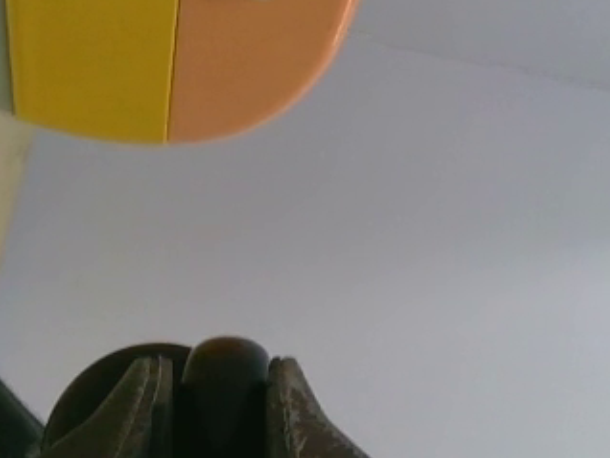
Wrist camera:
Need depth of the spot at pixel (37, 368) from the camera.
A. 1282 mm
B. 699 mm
B
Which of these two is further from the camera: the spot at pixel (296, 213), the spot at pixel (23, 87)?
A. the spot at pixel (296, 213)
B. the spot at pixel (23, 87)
A
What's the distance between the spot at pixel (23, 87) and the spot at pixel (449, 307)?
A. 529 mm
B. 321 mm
A
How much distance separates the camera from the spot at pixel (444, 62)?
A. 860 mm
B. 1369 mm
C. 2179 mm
A
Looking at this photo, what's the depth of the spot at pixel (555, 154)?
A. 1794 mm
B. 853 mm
B
